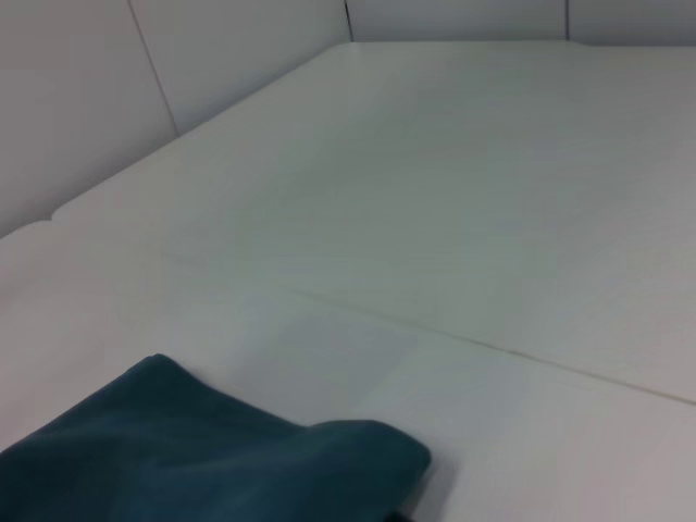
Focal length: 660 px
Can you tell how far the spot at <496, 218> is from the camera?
0.557 meters.
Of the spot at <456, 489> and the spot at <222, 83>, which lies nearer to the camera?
The spot at <456, 489>.
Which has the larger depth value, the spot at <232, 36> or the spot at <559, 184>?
The spot at <232, 36>.
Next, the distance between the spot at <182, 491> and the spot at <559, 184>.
0.400 meters.
